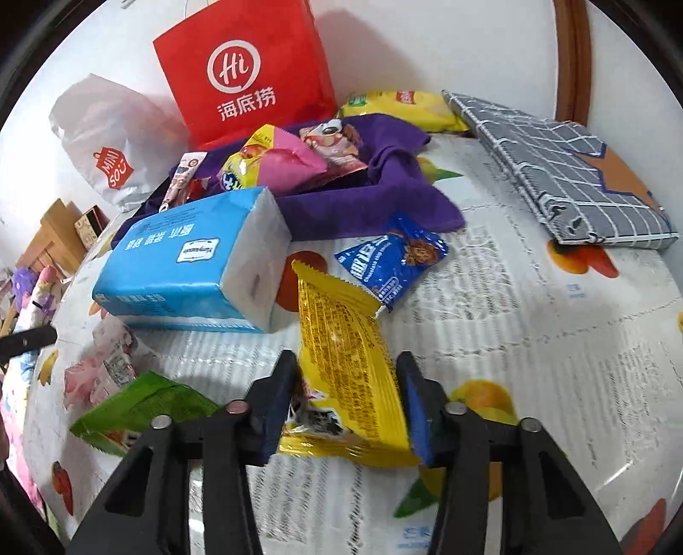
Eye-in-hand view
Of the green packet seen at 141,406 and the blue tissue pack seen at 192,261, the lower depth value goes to the green packet.
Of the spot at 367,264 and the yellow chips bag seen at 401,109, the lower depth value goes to the spot at 367,264.
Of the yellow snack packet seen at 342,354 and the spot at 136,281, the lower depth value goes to the yellow snack packet seen at 342,354.
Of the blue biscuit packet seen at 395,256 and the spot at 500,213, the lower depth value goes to the blue biscuit packet seen at 395,256.
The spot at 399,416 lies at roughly 9 cm from the camera.
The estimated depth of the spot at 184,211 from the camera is 16 cm.
